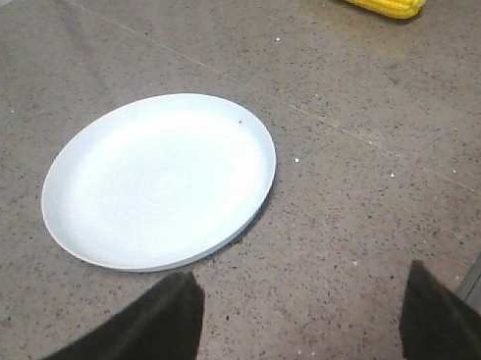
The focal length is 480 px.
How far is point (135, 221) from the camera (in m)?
0.377
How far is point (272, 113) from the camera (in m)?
0.449
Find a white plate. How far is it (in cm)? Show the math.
Position in the image: (162, 180)
Edge pixels: (42, 212), (275, 154)
Size in the image = √((275 − 42)² + (212 − 154)²) = 240 px
Actual size ≈ 18.2 cm
Distance = focal length × actual size ÷ size in the image = 480 × 18.2 ÷ 240 = 36.4 cm
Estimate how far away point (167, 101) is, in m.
0.441
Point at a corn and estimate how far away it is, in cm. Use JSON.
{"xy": [398, 1], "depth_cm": 50.0}
